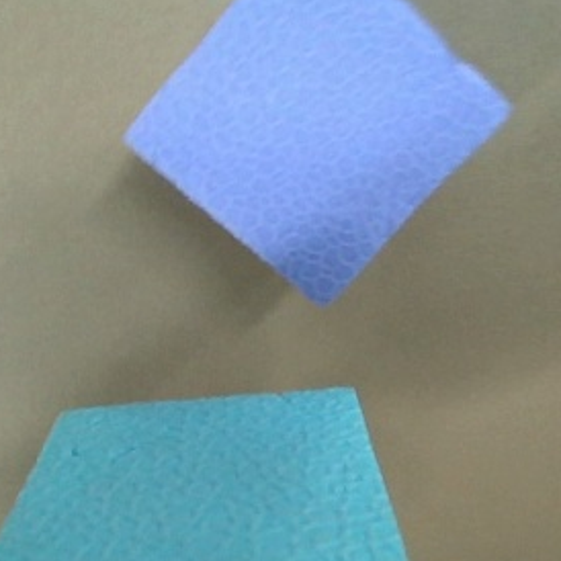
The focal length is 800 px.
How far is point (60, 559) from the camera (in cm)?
10.9
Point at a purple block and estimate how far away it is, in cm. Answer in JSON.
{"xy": [322, 109], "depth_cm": 16.3}
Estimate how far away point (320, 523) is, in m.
0.114
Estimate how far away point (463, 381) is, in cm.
25.0
